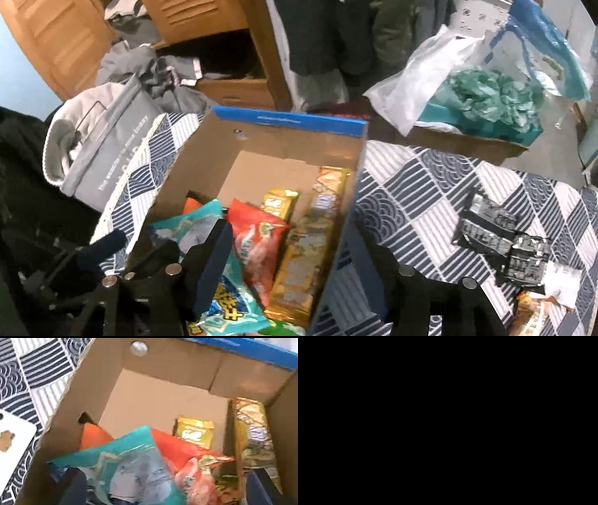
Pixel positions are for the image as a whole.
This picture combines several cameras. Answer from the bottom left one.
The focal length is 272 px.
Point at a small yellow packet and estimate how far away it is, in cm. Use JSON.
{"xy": [193, 432], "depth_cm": 30.7}
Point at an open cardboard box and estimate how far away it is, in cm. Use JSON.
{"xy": [202, 349], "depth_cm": 31.3}
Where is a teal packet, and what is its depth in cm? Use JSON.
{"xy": [140, 491], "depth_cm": 19.9}
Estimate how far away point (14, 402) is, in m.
0.336
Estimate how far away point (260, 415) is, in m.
0.320
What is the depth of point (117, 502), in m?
0.185
